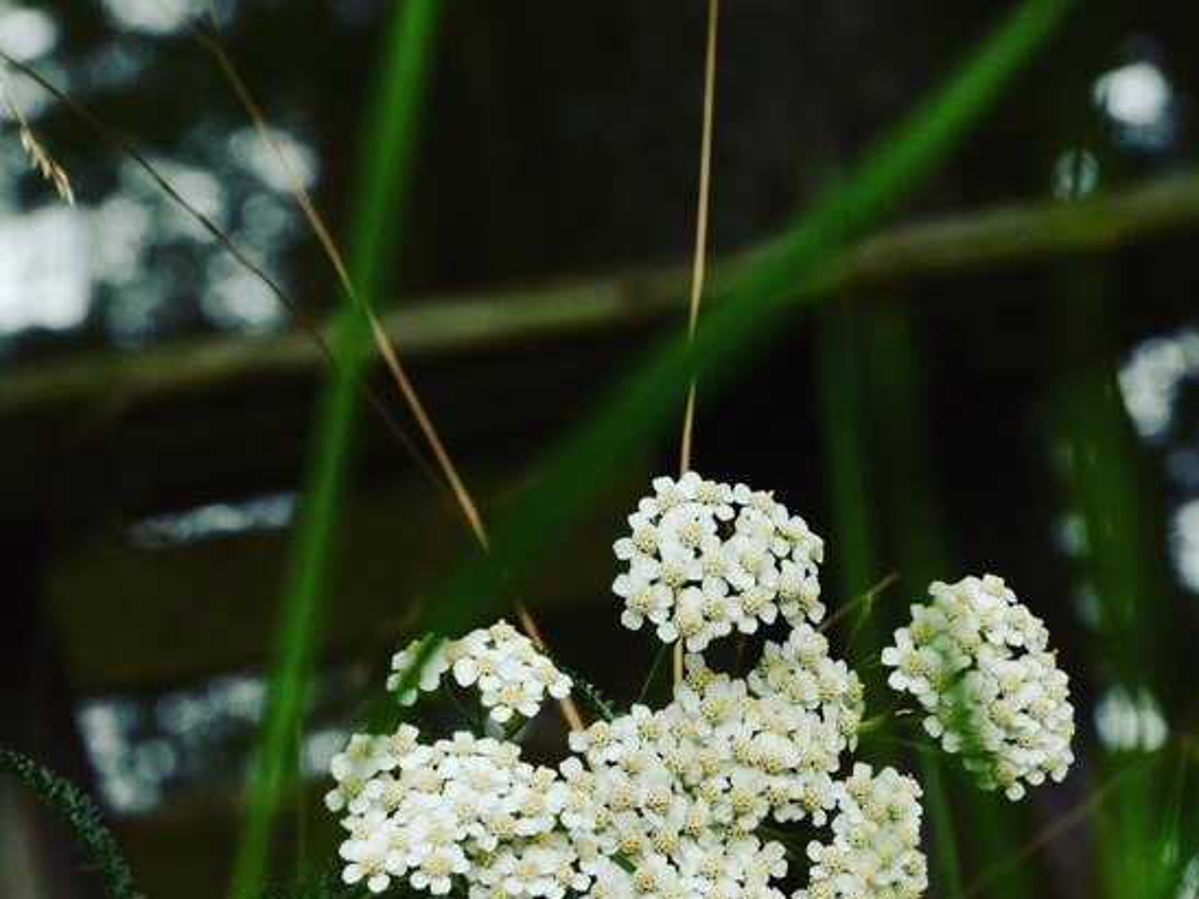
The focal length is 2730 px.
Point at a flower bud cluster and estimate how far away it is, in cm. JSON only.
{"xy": [987, 683], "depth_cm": 31.8}
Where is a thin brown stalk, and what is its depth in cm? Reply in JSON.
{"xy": [381, 335], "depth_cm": 34.1}
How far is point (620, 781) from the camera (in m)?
0.302
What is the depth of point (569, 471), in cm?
19.8
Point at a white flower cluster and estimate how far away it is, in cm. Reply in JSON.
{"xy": [703, 771], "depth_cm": 30.5}
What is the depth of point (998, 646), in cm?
31.9
